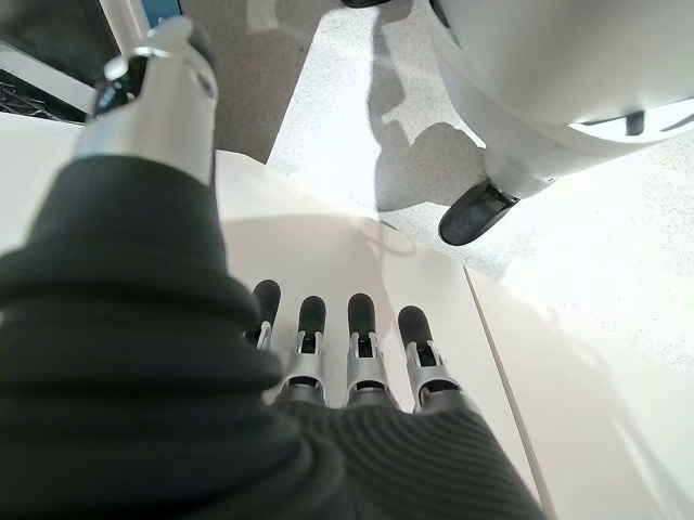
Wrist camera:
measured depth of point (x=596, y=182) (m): 0.537
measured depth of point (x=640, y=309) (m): 0.535
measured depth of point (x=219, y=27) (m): 0.615
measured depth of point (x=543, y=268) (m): 0.570
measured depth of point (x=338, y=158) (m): 0.582
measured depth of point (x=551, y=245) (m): 0.565
